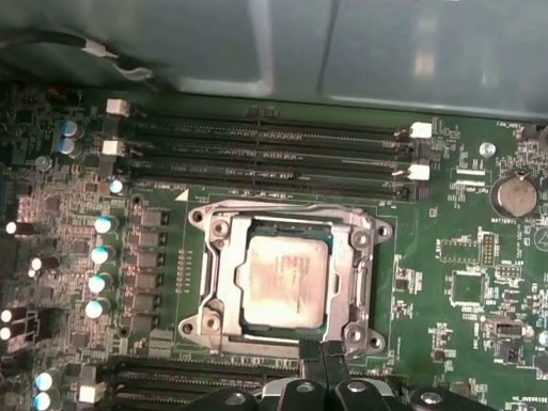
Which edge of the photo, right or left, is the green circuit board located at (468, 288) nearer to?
right
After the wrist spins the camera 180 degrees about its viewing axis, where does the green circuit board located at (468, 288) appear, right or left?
left
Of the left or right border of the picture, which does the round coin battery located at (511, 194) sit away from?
left
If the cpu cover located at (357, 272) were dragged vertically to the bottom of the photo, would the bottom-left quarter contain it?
no
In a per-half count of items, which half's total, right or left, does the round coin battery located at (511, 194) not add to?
left
